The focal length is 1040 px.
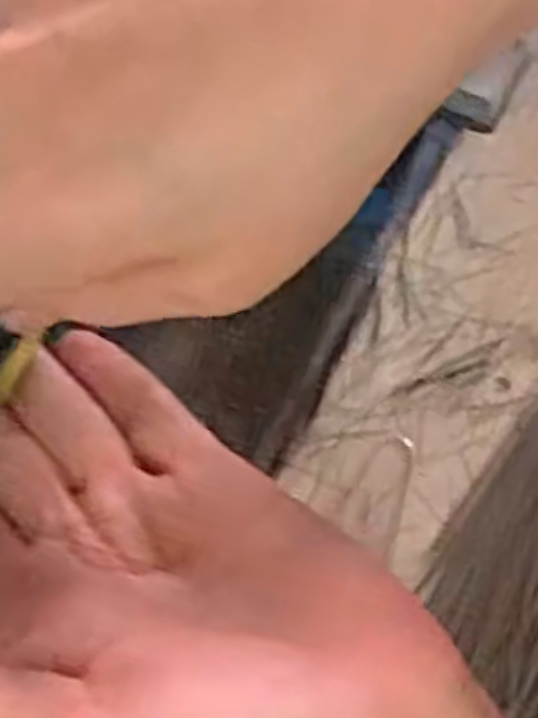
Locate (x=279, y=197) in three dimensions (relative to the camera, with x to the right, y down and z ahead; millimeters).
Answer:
(2, -30, 198)

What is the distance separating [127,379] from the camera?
27.4 cm

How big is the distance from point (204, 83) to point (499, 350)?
257mm

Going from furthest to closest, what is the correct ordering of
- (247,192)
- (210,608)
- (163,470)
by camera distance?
(163,470) → (210,608) → (247,192)

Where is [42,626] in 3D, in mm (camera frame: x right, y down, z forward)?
(-48, 57, 225)

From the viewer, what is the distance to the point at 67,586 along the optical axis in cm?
23.6

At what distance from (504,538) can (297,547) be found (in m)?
0.169

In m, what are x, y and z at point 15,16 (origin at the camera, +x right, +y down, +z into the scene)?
(-0.045, -0.062, 0.198)

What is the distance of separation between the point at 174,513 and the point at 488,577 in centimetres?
17.4

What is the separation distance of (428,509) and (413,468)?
0.059ft

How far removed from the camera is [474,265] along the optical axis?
43.0cm

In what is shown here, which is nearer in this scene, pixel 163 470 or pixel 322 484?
pixel 163 470

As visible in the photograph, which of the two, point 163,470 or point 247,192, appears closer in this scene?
point 247,192

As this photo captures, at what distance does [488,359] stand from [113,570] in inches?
8.67

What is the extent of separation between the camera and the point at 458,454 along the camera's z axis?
40.3 cm

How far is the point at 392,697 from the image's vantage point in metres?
0.213

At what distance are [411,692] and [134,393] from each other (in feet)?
0.347

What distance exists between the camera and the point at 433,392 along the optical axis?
41.5 centimetres

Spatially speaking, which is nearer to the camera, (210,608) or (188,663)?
(188,663)

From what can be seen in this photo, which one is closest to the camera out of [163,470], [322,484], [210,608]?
[210,608]

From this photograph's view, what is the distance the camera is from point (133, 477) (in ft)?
0.843

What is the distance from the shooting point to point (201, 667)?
0.207m

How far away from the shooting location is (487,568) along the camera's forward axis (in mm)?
383
